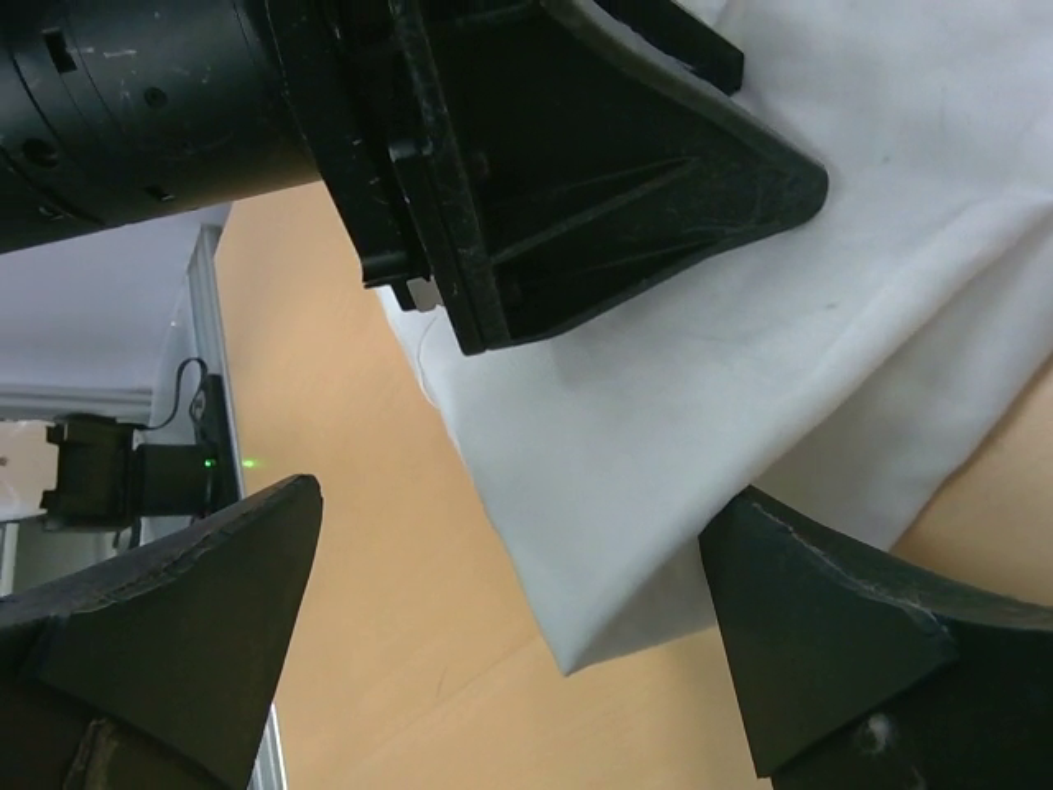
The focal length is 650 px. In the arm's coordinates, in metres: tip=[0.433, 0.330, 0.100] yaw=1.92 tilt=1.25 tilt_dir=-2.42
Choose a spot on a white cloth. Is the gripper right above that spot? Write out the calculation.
White cloth: pixel (834, 361)
Going straight down, the gripper lands at: (682, 493)
Error right in the image ≈ 0.061 m
Error up in the image ≈ 0.021 m
Image right, in the arm's axes = (cos(yaw), sin(yaw)) = (cos(1.92), sin(1.92)) = (-0.342, 0.940)
Image up, in the arm's axes = (-sin(yaw), cos(yaw)) = (-0.940, -0.342)
Move = error right × image right + error up × image up = 0.061 × (-0.342, 0.940) + 0.021 × (-0.940, -0.342) = (-0.041, 0.050) m
New position = tip + move = (0.433, 0.330) + (-0.041, 0.050) = (0.392, 0.380) m
Length of the move = √((-0.041)² + 0.050²) = 0.065 m
Lined up (within 0.02 m)? 0.065 ≥ 0.02, so no
